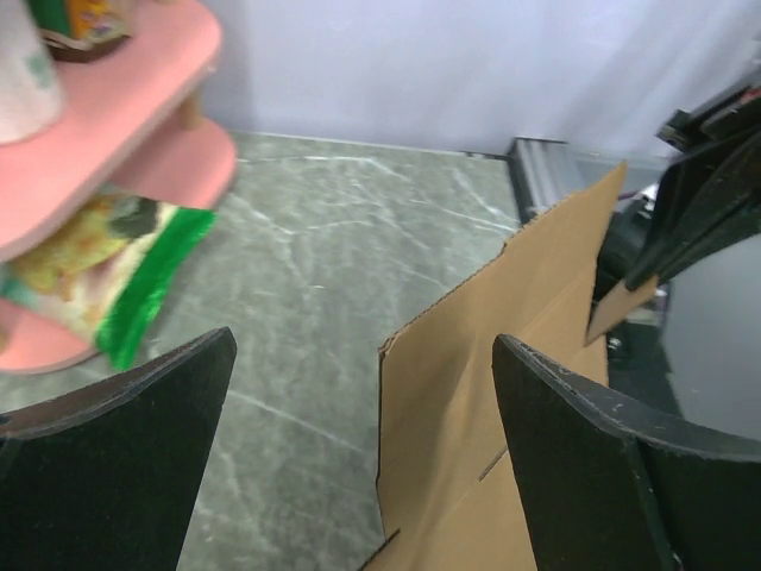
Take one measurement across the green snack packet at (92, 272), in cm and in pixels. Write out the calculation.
Real size ≈ 13.8 cm
Edge pixels: (63, 324), (137, 196)
Size in pixels = √((137 - 63)² + (324 - 196)²) = 148 px
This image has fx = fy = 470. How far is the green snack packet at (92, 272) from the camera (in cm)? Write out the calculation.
Depth = focal length · real size / size in pixels = 470 · 13.8 / 148 = 43.8 cm
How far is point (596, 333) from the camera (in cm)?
30.1
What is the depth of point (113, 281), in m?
0.425
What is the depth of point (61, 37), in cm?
39.5
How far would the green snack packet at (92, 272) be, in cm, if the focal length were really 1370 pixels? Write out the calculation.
Depth = focal length · real size / size in pixels = 1370 · 13.8 / 148 = 127.7 cm
